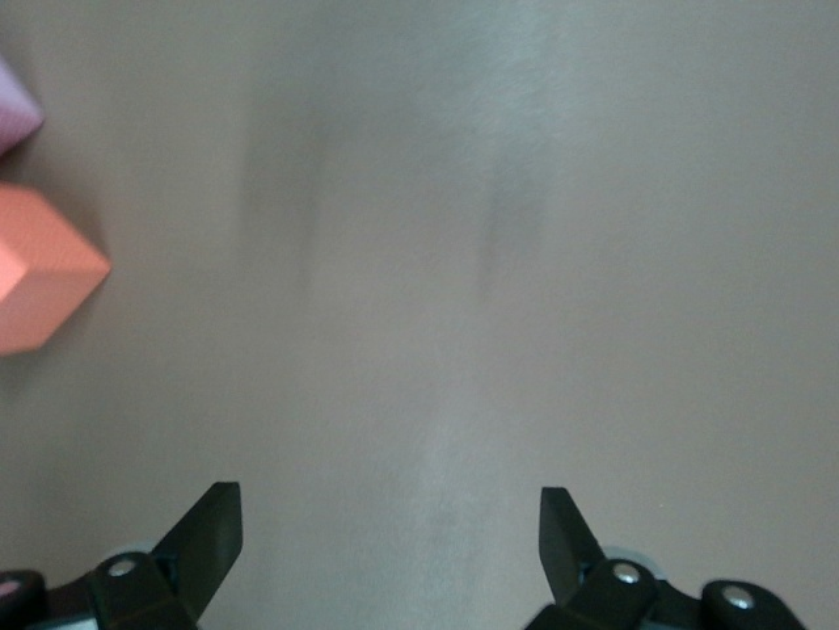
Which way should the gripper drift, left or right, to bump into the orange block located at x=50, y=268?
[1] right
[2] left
2
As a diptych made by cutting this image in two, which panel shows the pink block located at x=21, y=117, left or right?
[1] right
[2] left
2
